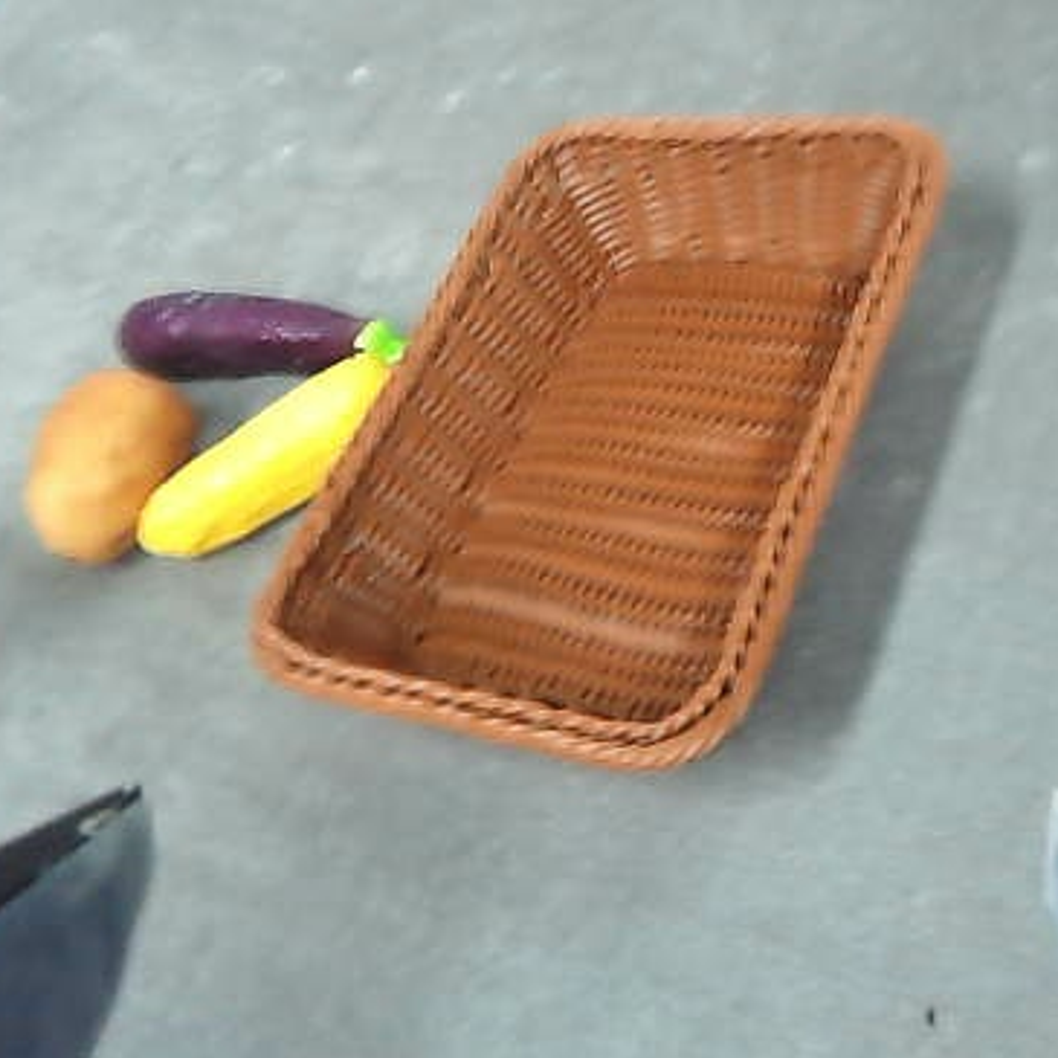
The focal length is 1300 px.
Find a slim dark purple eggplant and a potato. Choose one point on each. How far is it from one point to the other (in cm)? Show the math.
Slim dark purple eggplant: at (186, 331), depth ≈ 62.1 cm
Potato: at (117, 433), depth ≈ 56.7 cm
Difference in the image plane ≈ 5.5 cm
Depth difference = 62.1 - 56.7 = 5.4 cm
Total distance = √(difference in the image plane² + depth difference²) = √(5.5² + 5.4²) = 7.7 cm
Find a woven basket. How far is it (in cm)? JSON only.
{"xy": [546, 555], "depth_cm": 51.4}
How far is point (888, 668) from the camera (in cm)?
45.3
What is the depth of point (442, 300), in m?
0.540
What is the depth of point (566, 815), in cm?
45.7
